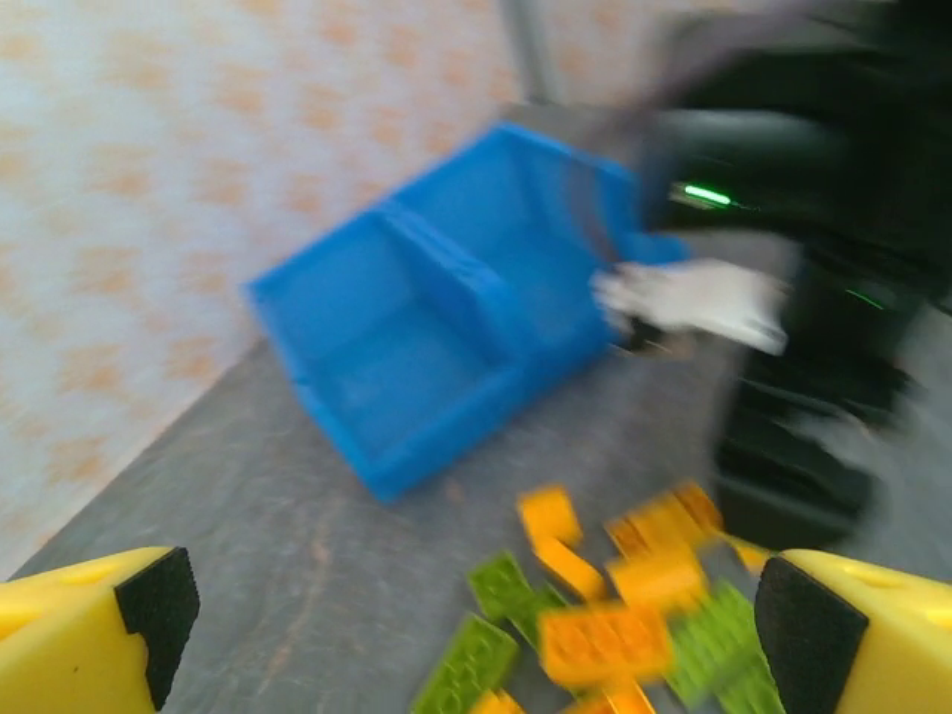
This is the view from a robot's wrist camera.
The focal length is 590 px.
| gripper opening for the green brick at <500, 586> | 3 centimeters |
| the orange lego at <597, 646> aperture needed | 4 centimeters |
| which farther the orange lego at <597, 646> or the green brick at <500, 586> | the green brick |
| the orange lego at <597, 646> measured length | 6 centimeters |
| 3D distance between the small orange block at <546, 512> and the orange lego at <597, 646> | 10 centimeters |
